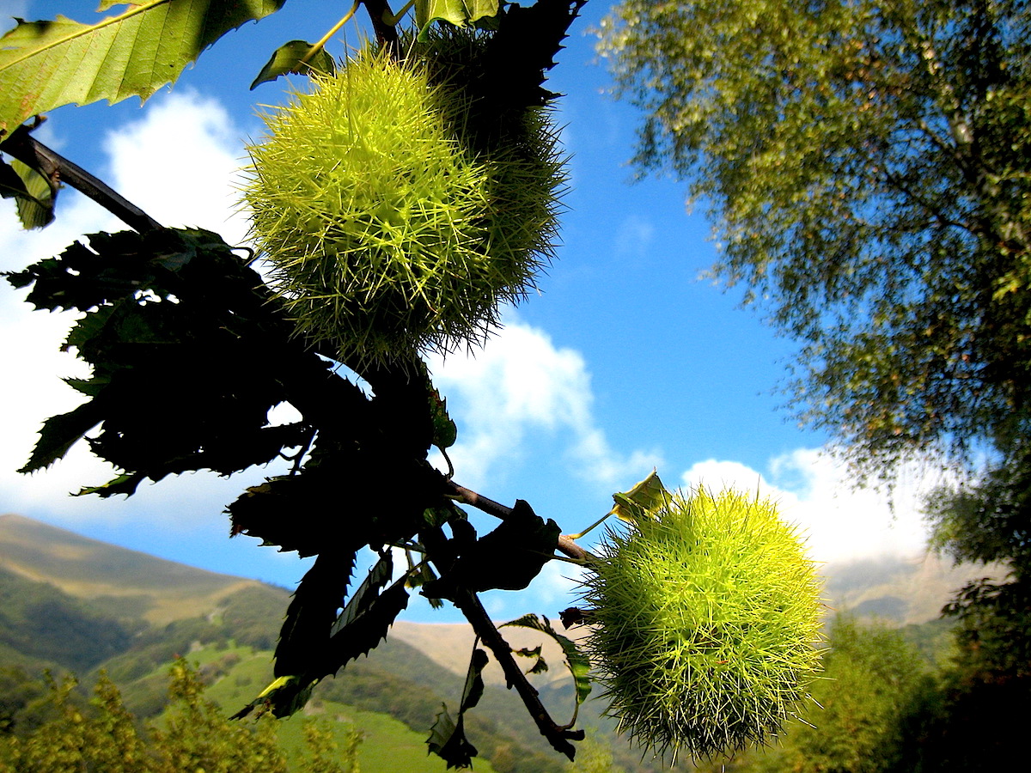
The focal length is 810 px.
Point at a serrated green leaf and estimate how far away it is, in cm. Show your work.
Pixel: (569, 653)
Endpoints: (530, 614), (589, 694)
Span in the image = √((589 - 530)² + (694 - 614)²) = 99 px
Actual span ≈ 3.1 cm
Depth = focal length · actual span / span in the image = 810 · 3.1 / 99 = 25.4 cm
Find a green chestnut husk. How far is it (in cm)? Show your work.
Pixel: (401, 204)
Endpoints: (293, 315), (525, 108)
Span in the image = √((525 - 293)² + (315 - 108)²) = 311 px
Actual span ≈ 7.3 cm
Depth = focal length · actual span / span in the image = 810 · 7.3 / 311 = 19.0 cm
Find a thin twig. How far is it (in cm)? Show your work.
Pixel: (516, 674)
Endpoints: (460, 593), (572, 757)
Span in the image = √((572 - 460)² + (757 - 593)²) = 199 px
Actual span ≈ 5.8 cm
Depth = focal length · actual span / span in the image = 810 · 5.8 / 199 = 23.6 cm
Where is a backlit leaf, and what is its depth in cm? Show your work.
Pixel: (294, 62)
Endpoints: (251, 83), (332, 57)
Span in the image = √((332 - 251)² + (83 - 57)²) = 85 px
Actual span ≈ 2.1 cm
Depth = focal length · actual span / span in the image = 810 · 2.1 / 85 = 20.0 cm
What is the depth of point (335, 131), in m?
0.187
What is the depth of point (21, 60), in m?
0.195
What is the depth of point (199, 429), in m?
0.218
